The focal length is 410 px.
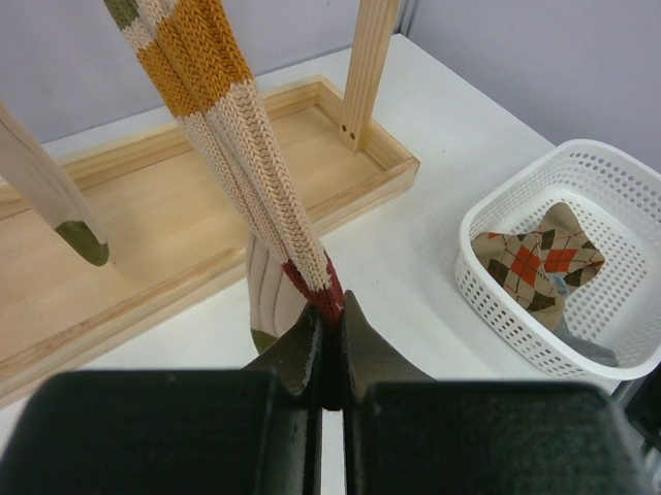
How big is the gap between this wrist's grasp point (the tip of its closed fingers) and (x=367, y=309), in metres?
0.335

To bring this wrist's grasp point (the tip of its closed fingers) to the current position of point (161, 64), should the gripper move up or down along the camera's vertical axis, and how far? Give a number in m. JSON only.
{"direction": "up", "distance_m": 0.070}

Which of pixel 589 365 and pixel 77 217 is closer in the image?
pixel 77 217

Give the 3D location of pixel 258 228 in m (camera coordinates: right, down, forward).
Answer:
(-0.025, -0.007, 0.130)

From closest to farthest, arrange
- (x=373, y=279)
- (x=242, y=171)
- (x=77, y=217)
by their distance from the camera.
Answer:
1. (x=242, y=171)
2. (x=77, y=217)
3. (x=373, y=279)

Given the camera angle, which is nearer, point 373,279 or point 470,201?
point 373,279

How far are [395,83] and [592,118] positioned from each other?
1.150 feet

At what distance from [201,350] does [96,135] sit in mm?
376

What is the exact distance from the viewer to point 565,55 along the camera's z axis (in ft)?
2.240

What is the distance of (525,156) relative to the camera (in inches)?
26.85

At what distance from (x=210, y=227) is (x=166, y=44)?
422 millimetres

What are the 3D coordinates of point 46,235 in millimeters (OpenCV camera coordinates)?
(-340, -16, 471)

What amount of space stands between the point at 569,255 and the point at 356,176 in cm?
30.3

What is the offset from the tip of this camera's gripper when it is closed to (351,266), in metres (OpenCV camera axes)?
(0.021, 0.003, 0.359)

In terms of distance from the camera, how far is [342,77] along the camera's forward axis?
74.3 centimetres

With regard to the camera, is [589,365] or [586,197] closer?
[589,365]

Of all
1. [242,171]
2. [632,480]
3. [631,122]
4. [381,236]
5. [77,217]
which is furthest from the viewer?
[631,122]

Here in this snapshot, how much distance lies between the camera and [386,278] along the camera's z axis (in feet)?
1.658

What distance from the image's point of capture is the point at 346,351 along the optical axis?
9.2 cm

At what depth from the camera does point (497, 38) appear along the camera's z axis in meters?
0.759

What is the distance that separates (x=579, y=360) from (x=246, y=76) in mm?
404

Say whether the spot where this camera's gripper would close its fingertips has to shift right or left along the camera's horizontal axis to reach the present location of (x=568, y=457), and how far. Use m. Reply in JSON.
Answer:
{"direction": "right", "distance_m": 0.019}

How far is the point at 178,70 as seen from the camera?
0.108 metres

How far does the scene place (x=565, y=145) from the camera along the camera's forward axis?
57.0cm

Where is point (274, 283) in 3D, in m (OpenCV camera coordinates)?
(-0.024, 0.013, 0.157)

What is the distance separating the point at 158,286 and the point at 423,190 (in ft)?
1.272

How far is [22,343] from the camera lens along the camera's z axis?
1.310 feet
